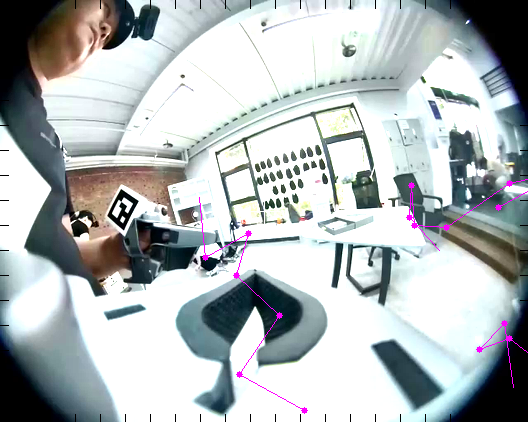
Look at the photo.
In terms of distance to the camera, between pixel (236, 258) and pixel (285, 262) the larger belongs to pixel (236, 258).
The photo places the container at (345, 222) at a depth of 2.6 feet.
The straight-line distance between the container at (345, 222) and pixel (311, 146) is 7.4 feet.
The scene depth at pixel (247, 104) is 6.7 feet.
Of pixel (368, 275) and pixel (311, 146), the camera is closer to pixel (368, 275).
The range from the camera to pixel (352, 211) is 2.6 feet.
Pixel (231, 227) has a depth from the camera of 10.6 feet.
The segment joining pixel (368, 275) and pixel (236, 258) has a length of 7.3 feet.
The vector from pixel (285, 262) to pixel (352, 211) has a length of 4.7 feet.
